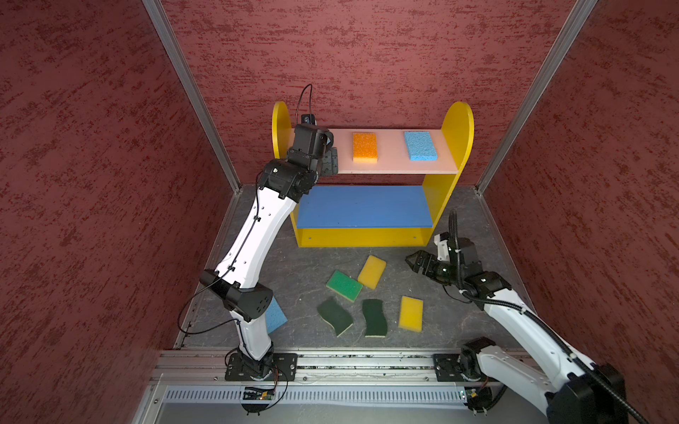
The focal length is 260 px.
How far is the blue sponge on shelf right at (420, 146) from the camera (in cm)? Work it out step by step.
Endpoints: (406, 146), (434, 146)
Actual span ≈ 8.3 cm
Apparent span = 434 − 406 = 28 px
Depth = focal length × actual span ÷ apparent span = 260 × 8.3 ÷ 28 = 77.1 cm
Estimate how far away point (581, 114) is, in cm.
73.8
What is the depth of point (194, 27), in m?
0.768
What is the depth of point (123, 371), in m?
0.654
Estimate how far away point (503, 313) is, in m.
0.525
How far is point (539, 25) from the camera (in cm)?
76.0
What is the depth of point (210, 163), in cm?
105.2
